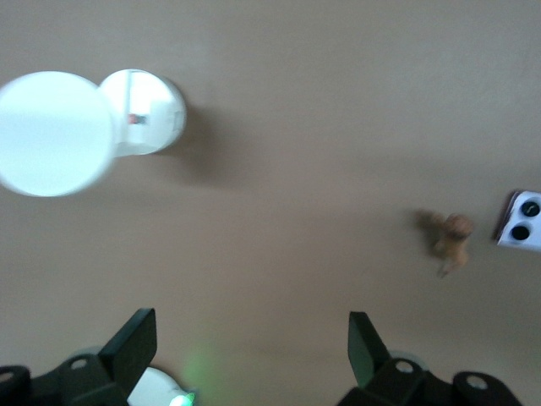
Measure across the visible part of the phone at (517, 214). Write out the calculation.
Real size ≈ 9.4 cm
Edges: (517, 190), (517, 248)
Size in the image = 248 − 190 = 58 px
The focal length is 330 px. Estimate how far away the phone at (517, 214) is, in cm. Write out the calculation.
Distance from the camera = focal length × real size ÷ size in the image = 330 × 9.4 ÷ 58 = 53.5 cm
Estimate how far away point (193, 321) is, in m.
0.60
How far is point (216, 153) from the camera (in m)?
0.51
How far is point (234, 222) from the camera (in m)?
0.54
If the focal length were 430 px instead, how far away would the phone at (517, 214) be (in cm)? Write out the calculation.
Distance from the camera = focal length × real size ÷ size in the image = 430 × 9.4 ÷ 58 = 69.7 cm
